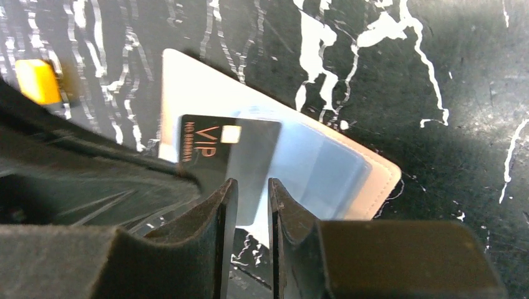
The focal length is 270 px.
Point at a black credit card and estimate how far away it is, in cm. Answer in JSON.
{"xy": [226, 149], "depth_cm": 15.4}
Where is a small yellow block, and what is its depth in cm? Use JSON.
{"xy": [35, 75], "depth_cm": 28.5}
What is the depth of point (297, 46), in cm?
13.5
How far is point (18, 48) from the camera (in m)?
0.33
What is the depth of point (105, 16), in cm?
21.3
